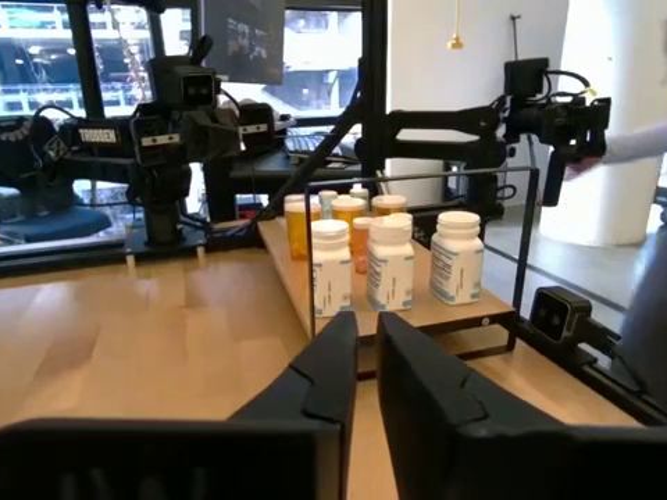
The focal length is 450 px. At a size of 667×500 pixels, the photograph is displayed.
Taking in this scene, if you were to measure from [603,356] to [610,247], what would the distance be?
3.42 m

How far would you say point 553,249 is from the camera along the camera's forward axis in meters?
3.34

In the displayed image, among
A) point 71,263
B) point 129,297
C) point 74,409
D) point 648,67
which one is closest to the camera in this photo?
point 74,409

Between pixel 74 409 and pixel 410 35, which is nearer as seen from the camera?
pixel 74 409

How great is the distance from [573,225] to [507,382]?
3.39m

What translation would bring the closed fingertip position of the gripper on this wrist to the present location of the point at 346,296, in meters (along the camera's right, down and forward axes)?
(0.004, 0.024, 0.318)

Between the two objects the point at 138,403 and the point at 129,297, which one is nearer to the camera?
the point at 138,403

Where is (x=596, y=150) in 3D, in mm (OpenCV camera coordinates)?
(461, -174, 791)

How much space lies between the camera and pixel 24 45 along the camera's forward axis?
2.87 m

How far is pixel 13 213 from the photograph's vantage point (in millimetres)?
2520

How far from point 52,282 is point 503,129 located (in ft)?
2.67

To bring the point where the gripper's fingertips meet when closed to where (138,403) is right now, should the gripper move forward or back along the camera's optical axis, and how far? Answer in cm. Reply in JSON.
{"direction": "forward", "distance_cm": 27.0}

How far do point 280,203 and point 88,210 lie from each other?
2568mm

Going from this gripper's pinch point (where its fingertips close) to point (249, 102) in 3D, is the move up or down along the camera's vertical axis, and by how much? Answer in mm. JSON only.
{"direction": "up", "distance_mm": 229}

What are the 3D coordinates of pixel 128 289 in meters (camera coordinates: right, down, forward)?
(-0.279, 0.054, 0.604)

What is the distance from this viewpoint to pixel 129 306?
0.55m

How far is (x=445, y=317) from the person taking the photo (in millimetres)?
421

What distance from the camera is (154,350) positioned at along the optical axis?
45.7 cm

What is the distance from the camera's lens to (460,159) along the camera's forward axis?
0.88 meters

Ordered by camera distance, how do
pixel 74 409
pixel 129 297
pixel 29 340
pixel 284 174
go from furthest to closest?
pixel 284 174 > pixel 129 297 > pixel 29 340 > pixel 74 409

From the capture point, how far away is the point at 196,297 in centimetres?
57.1

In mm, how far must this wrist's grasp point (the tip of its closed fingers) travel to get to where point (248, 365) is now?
343

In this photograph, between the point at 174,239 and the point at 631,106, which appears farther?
the point at 631,106

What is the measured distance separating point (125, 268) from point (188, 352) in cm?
29.1

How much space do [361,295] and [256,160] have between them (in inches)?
32.99

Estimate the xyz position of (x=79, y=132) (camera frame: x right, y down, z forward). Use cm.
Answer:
(-40.6, -18.8, 70.9)

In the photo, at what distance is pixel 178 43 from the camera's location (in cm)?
119.4
